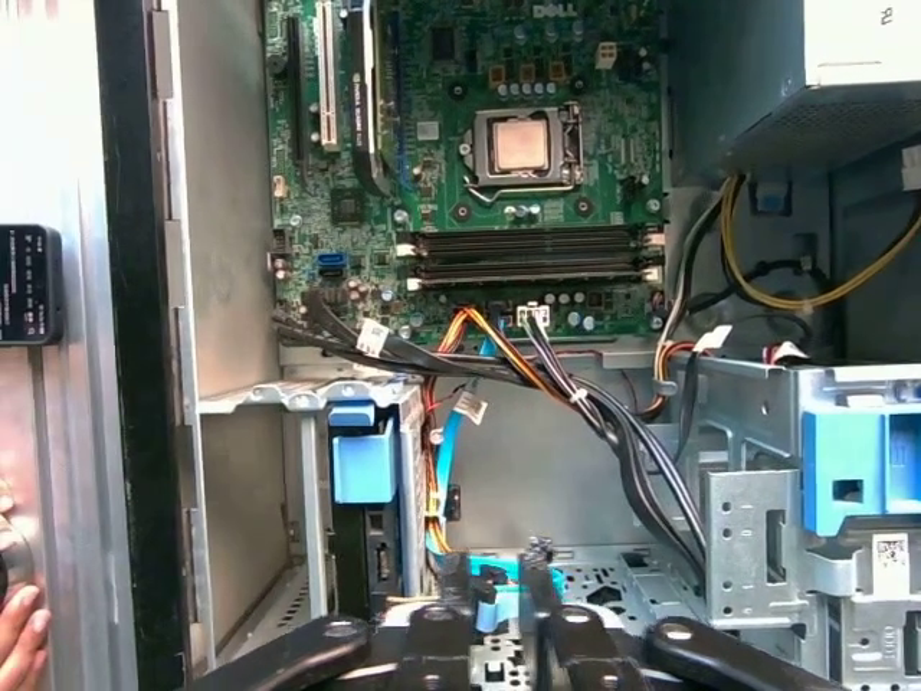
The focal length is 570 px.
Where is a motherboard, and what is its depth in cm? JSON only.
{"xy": [465, 144], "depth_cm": 35.1}
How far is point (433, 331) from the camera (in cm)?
35.9
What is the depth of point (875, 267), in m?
0.289
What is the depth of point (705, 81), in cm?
30.4
